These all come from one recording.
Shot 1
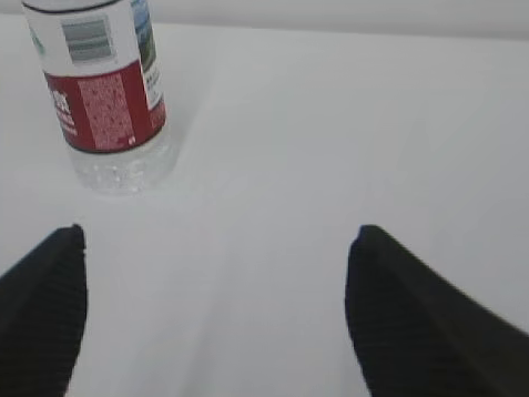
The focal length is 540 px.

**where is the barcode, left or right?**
left

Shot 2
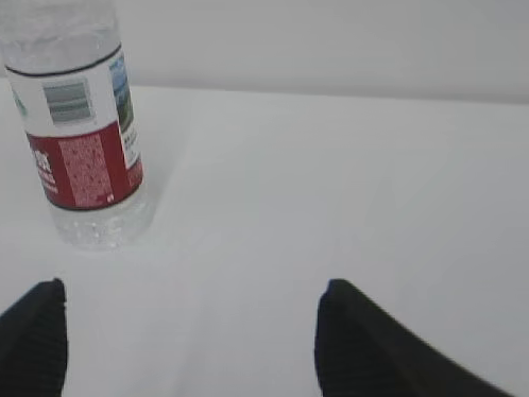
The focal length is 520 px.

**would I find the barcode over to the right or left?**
left

